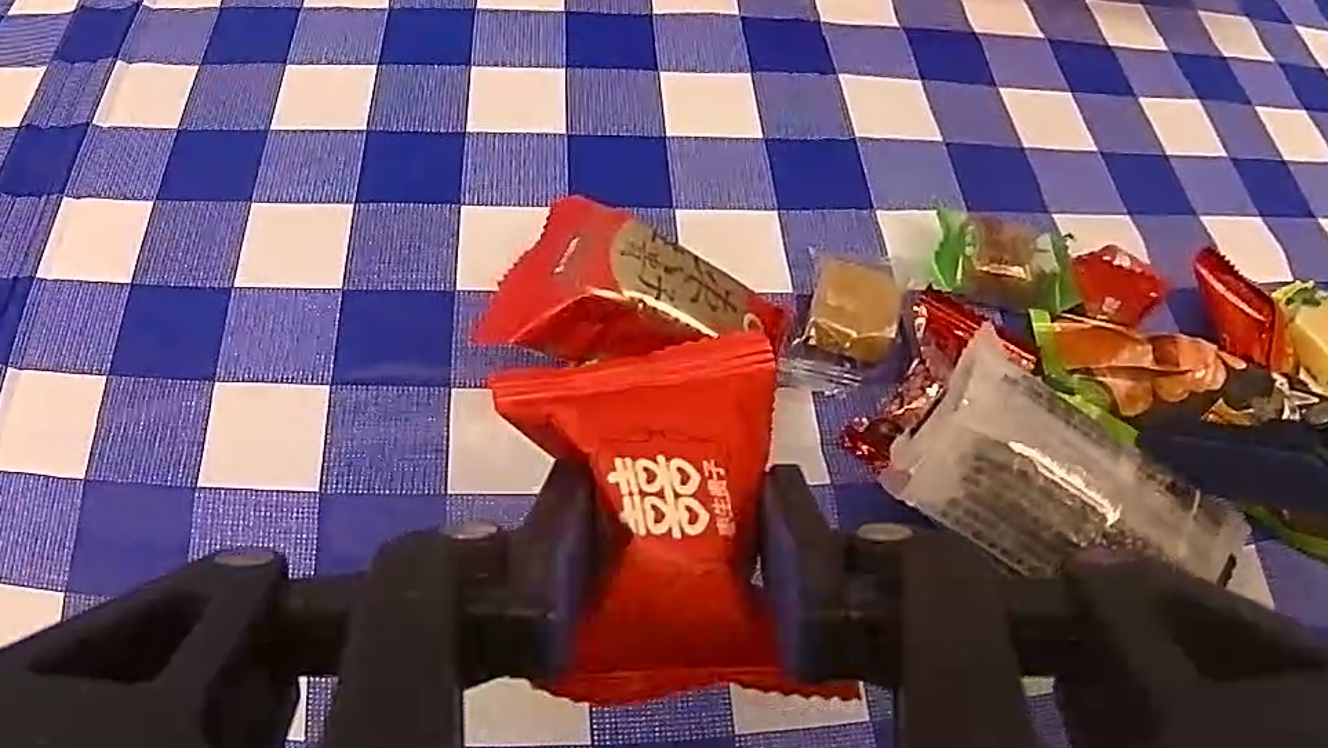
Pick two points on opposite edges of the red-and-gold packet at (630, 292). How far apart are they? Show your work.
True size ≈ 6.2 cm
Endpoints: (512, 266), (774, 324)
Size in pixels = √((774 - 512)² + (324 - 266)²) = 268 px
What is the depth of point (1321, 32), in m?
0.383
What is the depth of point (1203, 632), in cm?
7.9
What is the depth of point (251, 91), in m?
0.281
